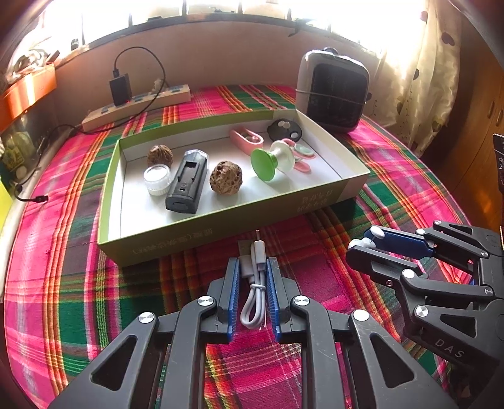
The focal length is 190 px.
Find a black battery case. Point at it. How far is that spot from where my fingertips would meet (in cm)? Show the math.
Where the fingertips would meet: at (251, 264), depth ≈ 13.1 cm
Black battery case: at (186, 186), depth ≈ 15.4 cm
Ahead = object depth − fingertip depth = 15.4 − 13.1 = 2.3 cm
Right of the fingertips ≈ -5.4 cm
Down from the fingertips ≈ -5.8 cm
Straight-line distance = √(ahead² + right² + down²) = √(2.3² + (-5.4)² + (-5.8)²) = 8.3 cm
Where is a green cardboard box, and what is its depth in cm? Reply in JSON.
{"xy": [201, 220], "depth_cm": 11.9}
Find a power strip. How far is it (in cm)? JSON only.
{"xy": [135, 105], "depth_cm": 29.8}
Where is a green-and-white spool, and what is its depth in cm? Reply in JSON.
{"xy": [272, 159], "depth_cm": 17.3}
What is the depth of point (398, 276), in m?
0.09
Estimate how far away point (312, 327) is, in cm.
6.2
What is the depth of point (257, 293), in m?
0.11
